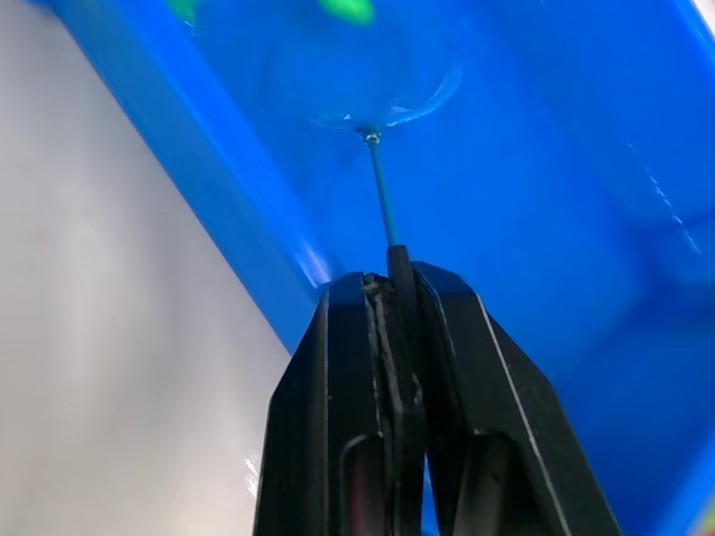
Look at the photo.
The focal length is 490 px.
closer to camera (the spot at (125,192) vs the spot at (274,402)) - the spot at (274,402)
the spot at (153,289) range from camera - 16 cm
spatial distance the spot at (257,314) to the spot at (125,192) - 6 cm
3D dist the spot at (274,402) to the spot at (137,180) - 13 cm
